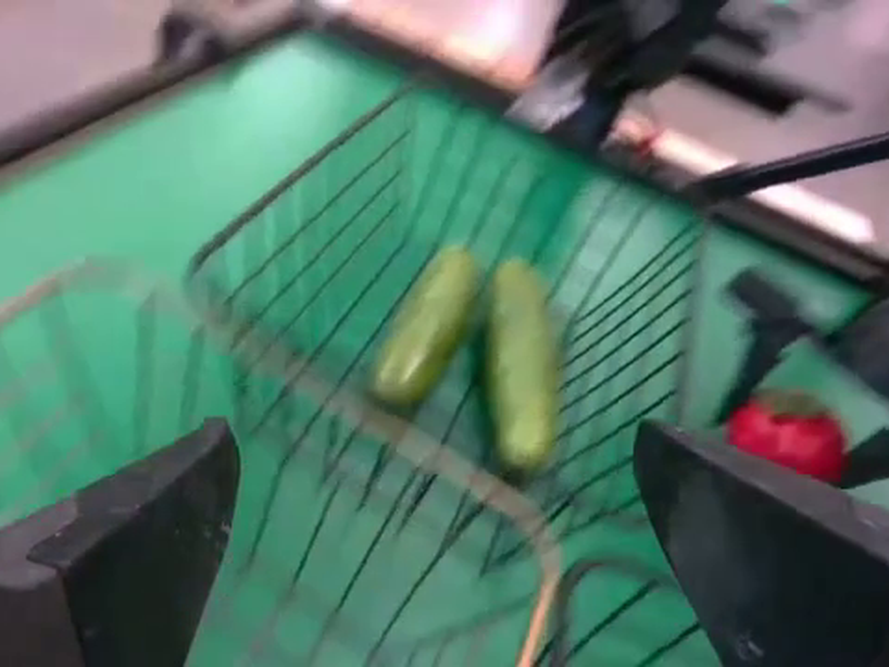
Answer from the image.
What is the distance that the fingertips are from the red tomato? [cm] Just the number.

36

Current distance from fingertips to the cucumber at (425, 339)? [cm] Just the number.

26

